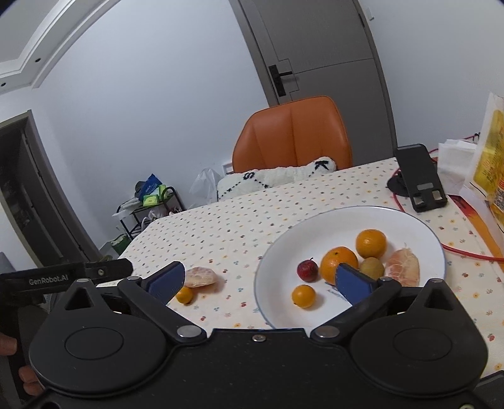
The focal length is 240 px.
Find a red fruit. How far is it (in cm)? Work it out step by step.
Position in the image: (307, 269)
Edge pixels: (300, 278), (315, 263)
Size in pixels = √((315 − 300)² + (278 − 263)²) = 21 px
Real size ≈ 2.4 cm
Depth = focal length × real size ÷ size in pixels = 240 × 2.4 ÷ 21 = 27.4 cm
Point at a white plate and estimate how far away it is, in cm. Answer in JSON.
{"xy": [328, 230], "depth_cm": 30.7}
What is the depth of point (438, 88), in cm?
76.1
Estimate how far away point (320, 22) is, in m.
1.217
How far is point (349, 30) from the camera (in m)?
1.213
